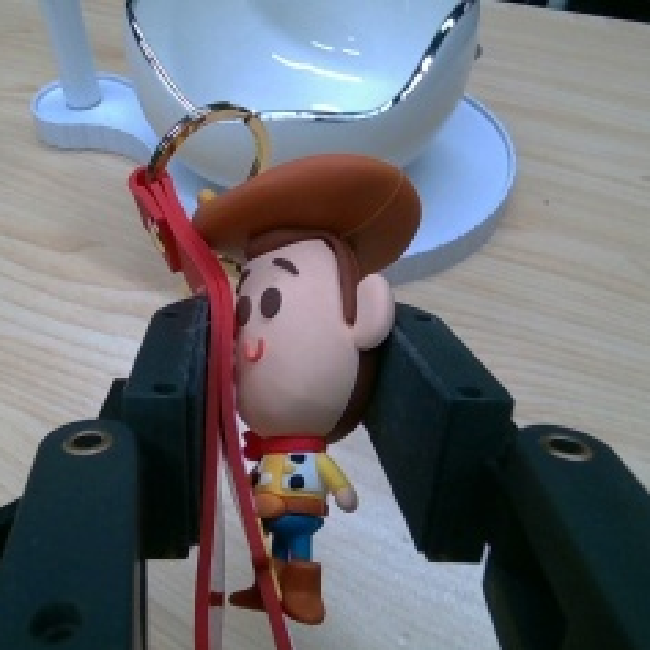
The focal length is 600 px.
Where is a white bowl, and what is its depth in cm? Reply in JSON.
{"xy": [346, 69], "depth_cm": 27.4}
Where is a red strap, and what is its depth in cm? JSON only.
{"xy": [190, 256], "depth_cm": 10.6}
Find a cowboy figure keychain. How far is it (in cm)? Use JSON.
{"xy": [314, 223], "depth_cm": 9.8}
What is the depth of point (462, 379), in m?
0.077
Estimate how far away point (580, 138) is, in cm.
30.2
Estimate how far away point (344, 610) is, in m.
0.166
